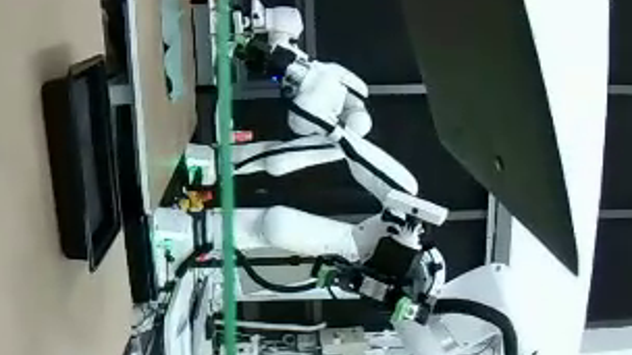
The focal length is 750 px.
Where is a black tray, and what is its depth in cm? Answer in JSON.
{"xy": [82, 196], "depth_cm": 65.9}
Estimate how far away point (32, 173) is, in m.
0.596
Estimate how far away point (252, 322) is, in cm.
530.8
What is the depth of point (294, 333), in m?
5.285
